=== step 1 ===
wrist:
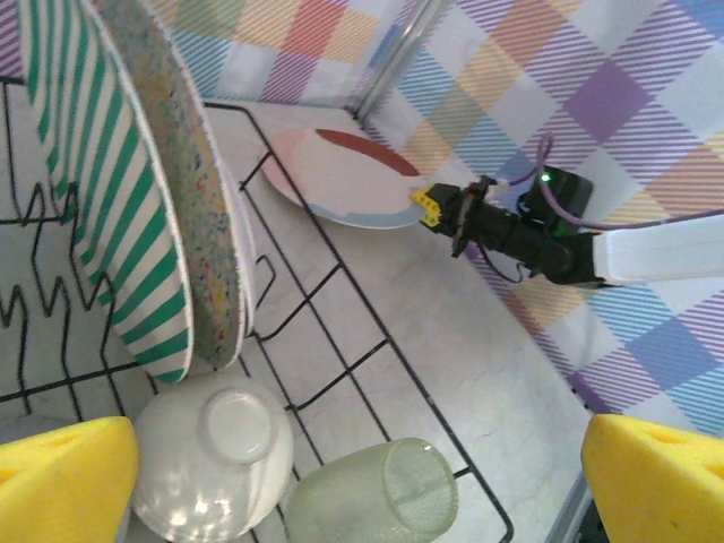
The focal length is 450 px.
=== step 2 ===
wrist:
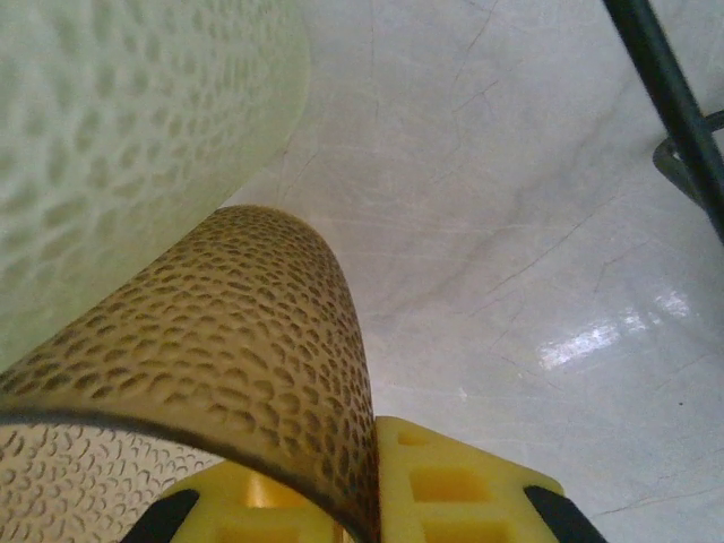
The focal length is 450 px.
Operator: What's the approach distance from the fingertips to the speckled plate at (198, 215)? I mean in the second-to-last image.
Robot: About 0.194 metres
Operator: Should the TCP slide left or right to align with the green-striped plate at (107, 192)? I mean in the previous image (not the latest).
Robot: Left
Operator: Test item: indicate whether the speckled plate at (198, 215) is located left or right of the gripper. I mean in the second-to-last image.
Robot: Left
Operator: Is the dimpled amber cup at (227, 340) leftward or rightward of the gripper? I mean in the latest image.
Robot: Left
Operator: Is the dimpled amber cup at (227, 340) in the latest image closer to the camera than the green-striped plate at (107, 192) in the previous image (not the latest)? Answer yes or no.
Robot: Yes
